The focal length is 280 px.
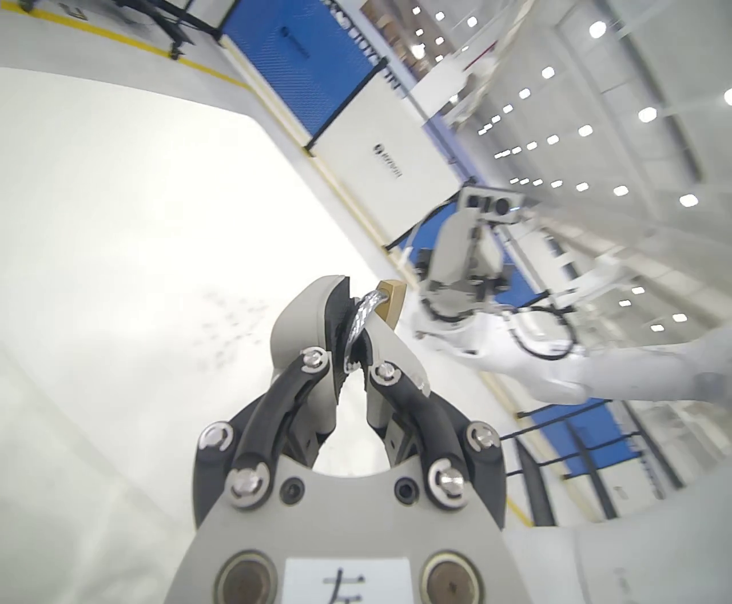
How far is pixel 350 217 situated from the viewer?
307.9 cm

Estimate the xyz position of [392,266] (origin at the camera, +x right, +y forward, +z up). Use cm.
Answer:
(44.2, 327.2, 41.6)

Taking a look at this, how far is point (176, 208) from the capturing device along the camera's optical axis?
12.14 inches

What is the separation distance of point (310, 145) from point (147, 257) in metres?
3.22

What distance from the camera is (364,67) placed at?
250.0 cm

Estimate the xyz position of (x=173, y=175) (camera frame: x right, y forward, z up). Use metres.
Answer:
(-0.227, 0.329, 0.156)

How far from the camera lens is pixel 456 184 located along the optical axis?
2792 millimetres

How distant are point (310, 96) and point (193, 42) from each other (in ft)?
3.63

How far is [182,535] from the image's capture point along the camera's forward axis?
17.2cm

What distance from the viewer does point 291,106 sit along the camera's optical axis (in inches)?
111.44

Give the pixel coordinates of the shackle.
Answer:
(366, 304)

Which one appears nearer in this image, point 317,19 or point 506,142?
point 317,19

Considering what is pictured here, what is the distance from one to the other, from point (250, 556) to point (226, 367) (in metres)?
0.24

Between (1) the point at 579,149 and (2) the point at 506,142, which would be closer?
(1) the point at 579,149

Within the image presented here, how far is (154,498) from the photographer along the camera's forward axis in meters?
0.17

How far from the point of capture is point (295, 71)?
265.0 centimetres

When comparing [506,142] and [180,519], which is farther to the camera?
[506,142]

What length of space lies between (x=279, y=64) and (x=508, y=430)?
5004mm
